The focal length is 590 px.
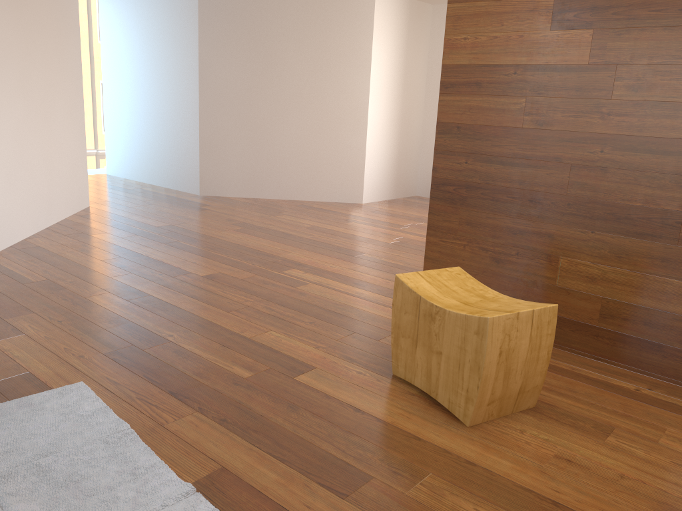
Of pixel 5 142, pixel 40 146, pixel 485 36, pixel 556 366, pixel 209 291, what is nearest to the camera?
pixel 556 366

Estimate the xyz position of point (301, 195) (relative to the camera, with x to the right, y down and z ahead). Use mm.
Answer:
(-448, -682, 6680)

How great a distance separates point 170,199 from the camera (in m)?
6.29

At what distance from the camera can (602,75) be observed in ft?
8.30

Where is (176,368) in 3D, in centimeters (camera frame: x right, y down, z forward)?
(-68, 47, 244)

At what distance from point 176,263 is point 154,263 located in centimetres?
14

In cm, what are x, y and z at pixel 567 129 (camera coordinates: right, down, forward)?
(102, -57, 266)

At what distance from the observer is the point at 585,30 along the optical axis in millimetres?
2547

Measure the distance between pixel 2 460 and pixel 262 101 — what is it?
519cm

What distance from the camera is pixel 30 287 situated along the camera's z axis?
10.9ft

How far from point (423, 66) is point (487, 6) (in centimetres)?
441

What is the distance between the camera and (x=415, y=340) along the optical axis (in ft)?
7.63

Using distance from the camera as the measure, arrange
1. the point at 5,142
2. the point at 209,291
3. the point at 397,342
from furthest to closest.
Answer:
the point at 5,142
the point at 209,291
the point at 397,342

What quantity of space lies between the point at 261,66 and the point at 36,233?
2.97m

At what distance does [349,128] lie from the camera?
6.50 metres

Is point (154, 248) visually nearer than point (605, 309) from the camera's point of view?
No

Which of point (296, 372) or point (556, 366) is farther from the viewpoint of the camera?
point (556, 366)

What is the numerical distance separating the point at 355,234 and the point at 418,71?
2.88m

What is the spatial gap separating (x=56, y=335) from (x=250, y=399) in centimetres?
108

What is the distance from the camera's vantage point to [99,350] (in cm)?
256

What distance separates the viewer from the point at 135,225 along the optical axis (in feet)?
16.4

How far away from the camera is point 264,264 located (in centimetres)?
403

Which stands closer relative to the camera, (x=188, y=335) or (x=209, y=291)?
(x=188, y=335)
